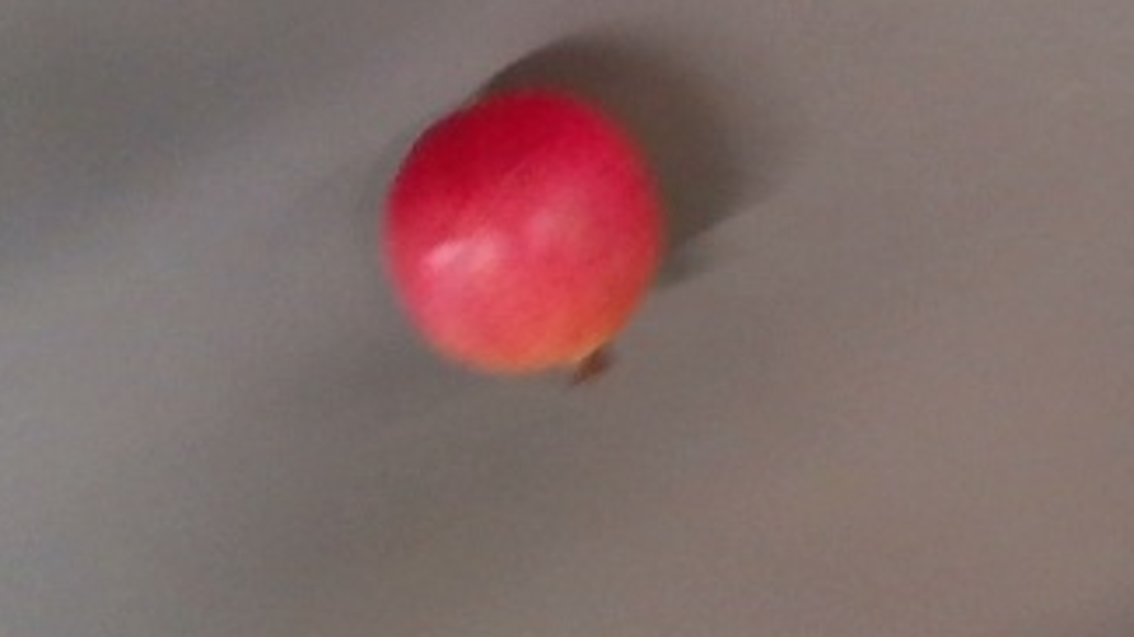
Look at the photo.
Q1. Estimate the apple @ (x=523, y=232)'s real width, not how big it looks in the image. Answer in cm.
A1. 7.6

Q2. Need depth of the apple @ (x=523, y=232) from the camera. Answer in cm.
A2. 35.5

